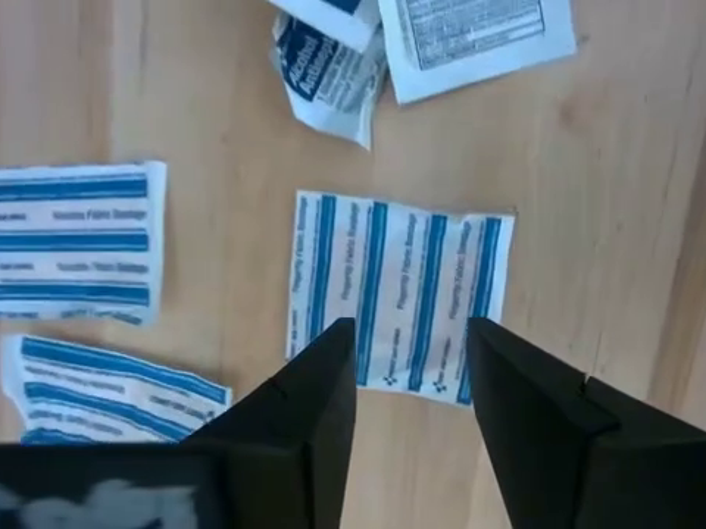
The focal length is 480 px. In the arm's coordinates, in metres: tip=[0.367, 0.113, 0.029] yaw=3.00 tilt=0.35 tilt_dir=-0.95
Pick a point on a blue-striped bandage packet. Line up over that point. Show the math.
Blue-striped bandage packet: pixel (397, 265)
Where the gripper would land: (442, 313)
Error right in the picture ≈ -0.014 m
Error up in the picture ≈ 0.014 m
Picture right, in the arm's axes = (cos(yaw), sin(yaw)) = (cos(3.00), sin(3.00)) = (-0.990, 0.141)
Picture up, in the arm's axes = (-sin(yaw), cos(yaw)) = (-0.141, -0.990)
Move = error right × picture right + error up × picture up = -0.014 × (-0.990, 0.141) + 0.014 × (-0.141, -0.990) = (0.012, -0.016) m
Target = tip + move = (0.367, 0.113) + (0.012, -0.016) = (0.379, 0.097) m
Distance to move = √(0.012² + (-0.016)²) = 0.02000 m
Lined up already (within 0.02 m)? 0.02000 ≥ 0.02, so no
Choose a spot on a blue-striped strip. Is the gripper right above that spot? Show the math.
Blue-striped strip: pixel (440, 221)
Where the gripper would land: (442, 313)
Error right in the picture ≈ -0.002 m
Error up in the picture ≈ 0.028 m
Picture right, in the arm's axes = (cos(yaw), sin(yaw)) = (cos(3.00), sin(3.00)) = (-0.990, 0.141)
Picture up, in the arm's axes = (-sin(yaw), cos(yaw)) = (-0.141, -0.990)
Move = error right × picture right + error up × picture up = -0.002 × (-0.990, 0.141) + 0.028 × (-0.141, -0.990) = (-0.002, -0.028) m
Target = tip + move = (0.367, 0.113) + (-0.002, -0.028) = (0.365, 0.085) m
Distance to move = √((-0.002)² + (-0.028)²) = 0.028 m
Lined up (within 0.02 m)? 0.028 ≥ 0.02, so no
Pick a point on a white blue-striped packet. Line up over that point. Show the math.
White blue-striped packet: pixel (93, 396)
Where the gripper would land: (442, 313)
Error right in the picture ≈ -0.125 m
Error up in the picture ≈ -0.036 m
Picture right, in the arm's axes = (cos(yaw), sin(yaw)) = (cos(3.00), sin(3.00)) = (-0.990, 0.141)
Picture up, in the arm's axes = (-sin(yaw), cos(yaw)) = (-0.141, -0.990)
Move = error right × picture right + error up × picture up = -0.125 × (-0.990, 0.141) + (-0.036) × (-0.141, -0.990) = (0.129, 0.018) m
Target = tip + move = (0.367, 0.113) + (0.129, 0.018) = (0.496, 0.131) m
Distance to move = √(0.129² + 0.018²) = 0.130 m
Lined up already (within 0.02 m)? 0.130 ≥ 0.02, so no
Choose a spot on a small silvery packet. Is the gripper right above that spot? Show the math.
Small silvery packet: pixel (331, 75)
Where the gripper would land: (442, 313)
Error right in the picture ≈ -0.032 m
Error up in the picture ≈ 0.069 m
Picture right, in the arm's axes = (cos(yaw), sin(yaw)) = (cos(3.00), sin(3.00)) = (-0.990, 0.141)
Picture up, in the arm's axes = (-sin(yaw), cos(yaw)) = (-0.141, -0.990)
Move = error right × picture right + error up × picture up = -0.032 × (-0.990, 0.141) + 0.069 × (-0.141, -0.990) = (0.022, -0.073) m
Target = tip + move = (0.367, 0.113) + (0.022, -0.073) = (0.389, 0.040) m
Distance to move = √(0.022² + (-0.073)²) = 0.076 m
Lined up (within 0.02 m)? 0.076 ≥ 0.02, so no
